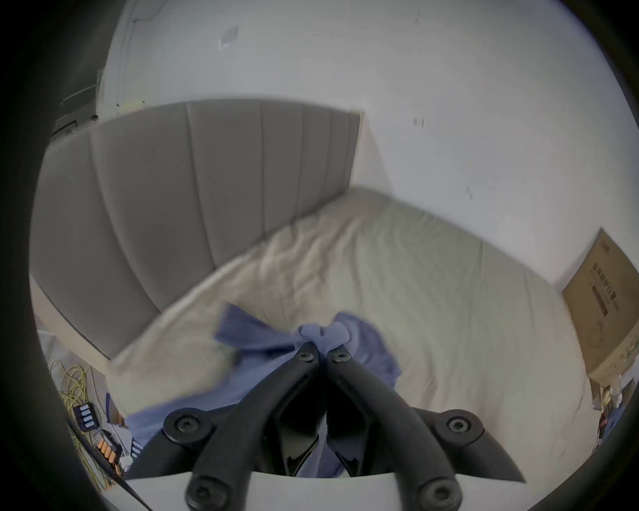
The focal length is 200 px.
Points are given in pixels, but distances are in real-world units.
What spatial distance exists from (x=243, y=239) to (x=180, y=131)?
285 millimetres

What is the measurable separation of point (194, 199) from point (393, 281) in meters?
0.462

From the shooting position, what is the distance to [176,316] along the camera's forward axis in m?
0.302

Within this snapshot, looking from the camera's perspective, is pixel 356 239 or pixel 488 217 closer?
pixel 356 239

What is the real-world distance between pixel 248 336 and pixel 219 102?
1.321 ft

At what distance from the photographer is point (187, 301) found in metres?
0.333

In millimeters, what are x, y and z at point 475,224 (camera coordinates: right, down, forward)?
(767, -159, 760)

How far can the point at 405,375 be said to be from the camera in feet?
0.911

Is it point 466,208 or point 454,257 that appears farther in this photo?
point 466,208

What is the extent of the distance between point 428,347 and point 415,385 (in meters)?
0.085

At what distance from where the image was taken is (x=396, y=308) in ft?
1.281

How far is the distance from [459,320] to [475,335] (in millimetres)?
57

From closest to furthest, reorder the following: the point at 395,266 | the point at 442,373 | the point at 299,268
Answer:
the point at 442,373, the point at 299,268, the point at 395,266

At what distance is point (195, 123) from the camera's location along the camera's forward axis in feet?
0.738

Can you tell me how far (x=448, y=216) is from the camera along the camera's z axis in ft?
2.707

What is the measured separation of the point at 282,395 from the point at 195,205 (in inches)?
13.68

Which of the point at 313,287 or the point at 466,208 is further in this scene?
the point at 466,208

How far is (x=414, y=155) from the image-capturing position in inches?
30.34

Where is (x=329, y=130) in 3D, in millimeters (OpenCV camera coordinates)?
(30, -417, 566)

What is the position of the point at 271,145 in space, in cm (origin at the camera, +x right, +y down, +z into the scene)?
(-11.0, -25.1, 39.4)

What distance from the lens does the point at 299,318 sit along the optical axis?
13.77 inches

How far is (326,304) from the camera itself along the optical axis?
1.256ft

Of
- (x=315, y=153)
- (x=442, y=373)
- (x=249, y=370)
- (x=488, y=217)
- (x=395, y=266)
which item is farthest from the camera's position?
(x=488, y=217)
